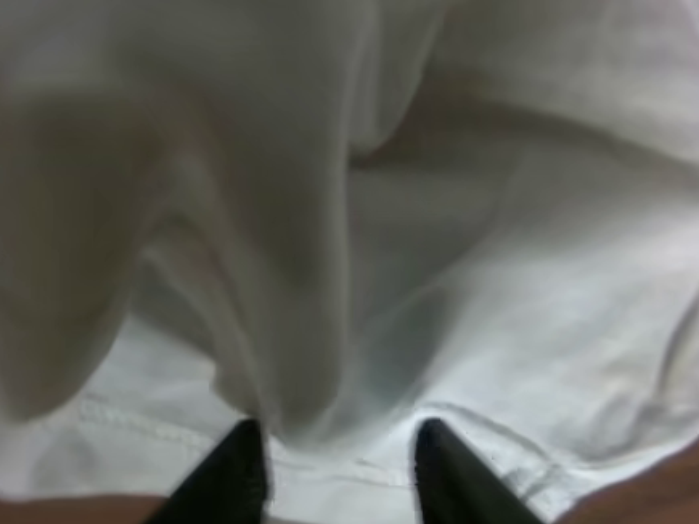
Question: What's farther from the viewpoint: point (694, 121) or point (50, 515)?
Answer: Point (50, 515).

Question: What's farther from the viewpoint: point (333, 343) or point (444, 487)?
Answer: Point (333, 343).

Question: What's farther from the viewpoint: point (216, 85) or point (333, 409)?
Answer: Point (333, 409).

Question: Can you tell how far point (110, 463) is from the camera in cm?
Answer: 11.2 cm or so.

